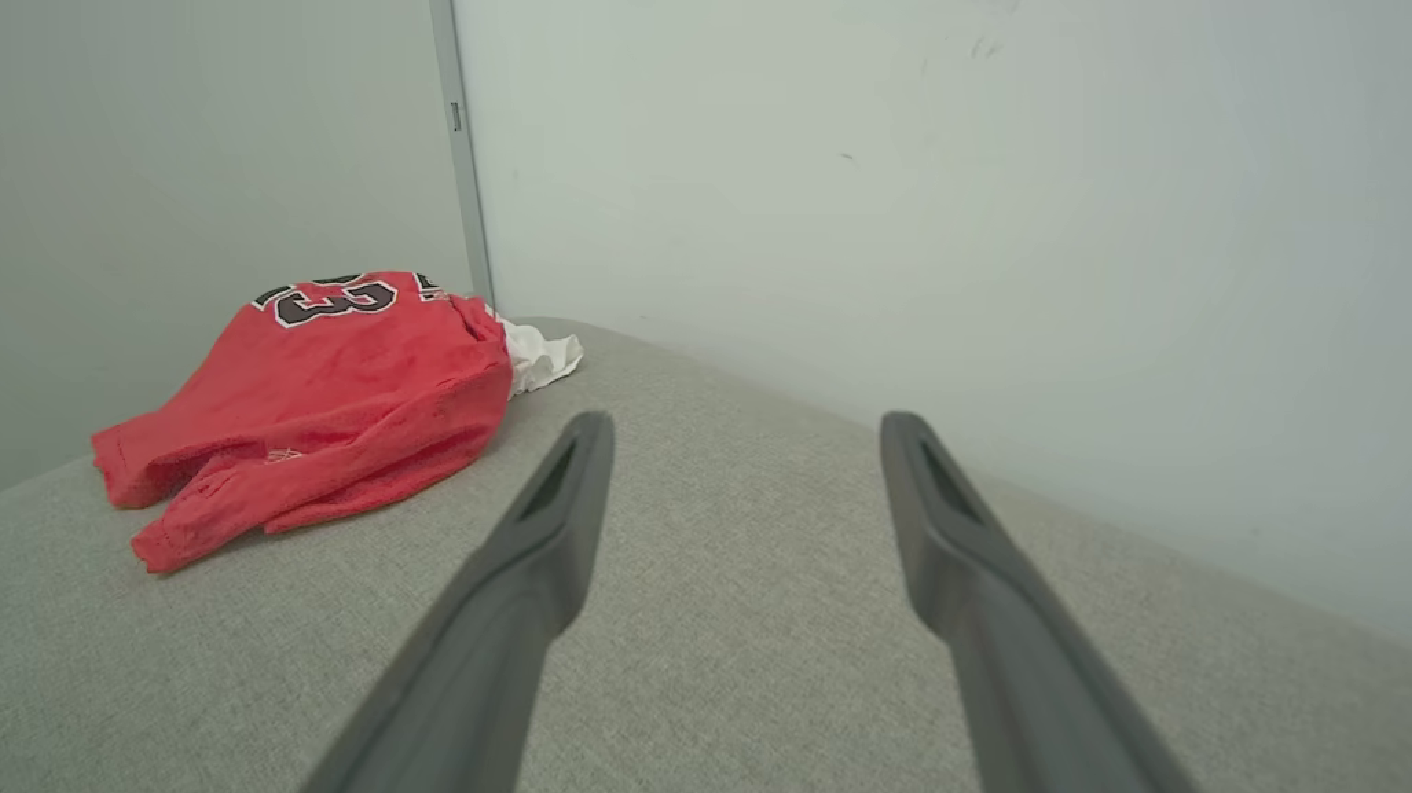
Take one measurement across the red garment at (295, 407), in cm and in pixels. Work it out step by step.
Real span ≈ 24.3 cm
Endpoints: (101, 468), (504, 342)
Apparent span = √((504 - 101)² + (468 - 342)²) = 422 px
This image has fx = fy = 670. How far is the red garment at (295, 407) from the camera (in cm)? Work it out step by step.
Depth = focal length × real span / apparent span = 670 × 24.3 / 422 = 38.6 cm
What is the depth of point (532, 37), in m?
0.795
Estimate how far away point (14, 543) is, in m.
0.340
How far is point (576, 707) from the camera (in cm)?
25.9
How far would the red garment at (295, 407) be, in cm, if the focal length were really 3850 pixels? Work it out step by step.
Depth = focal length × real span / apparent span = 3850 × 24.3 / 422 = 221.7 cm
